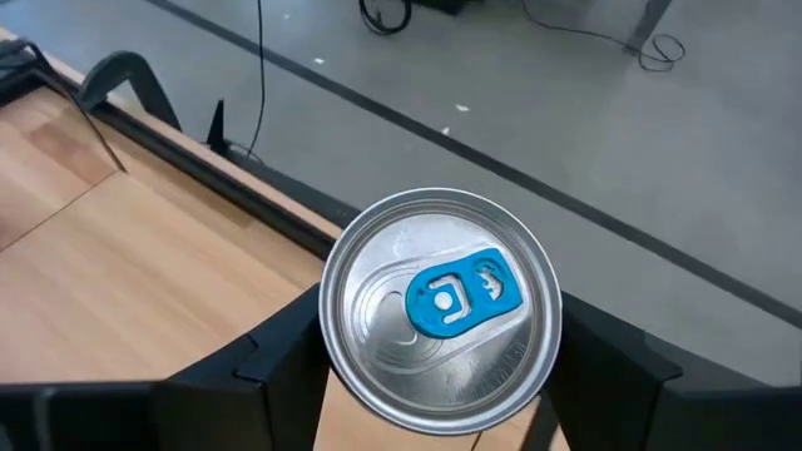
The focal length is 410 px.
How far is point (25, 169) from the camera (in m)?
0.438
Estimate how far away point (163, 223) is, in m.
0.364
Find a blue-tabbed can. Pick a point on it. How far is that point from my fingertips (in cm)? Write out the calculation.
Where the fingertips would meet: pixel (438, 297), depth ≈ 10.9 cm
Blue-tabbed can: pixel (437, 311), depth ≈ 8.6 cm
Forward = object depth - fingertip depth = 8.6 - 10.9 = -2.3 cm
Right of the fingertips ≈ -0.2 cm
Down from the fingertips ≈ -0.1 cm
Total distance = √(forward² + right² + down²) = √((-2.3)² + (-0.2)² + (-0.1)²) = 2.3 cm
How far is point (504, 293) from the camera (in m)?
0.087
